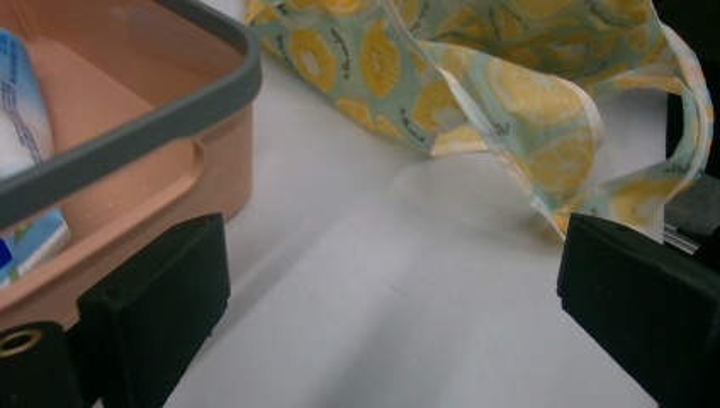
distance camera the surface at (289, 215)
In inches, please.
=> 8.6 inches
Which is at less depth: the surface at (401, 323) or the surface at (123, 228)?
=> the surface at (123, 228)
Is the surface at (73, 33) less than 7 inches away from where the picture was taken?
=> nope
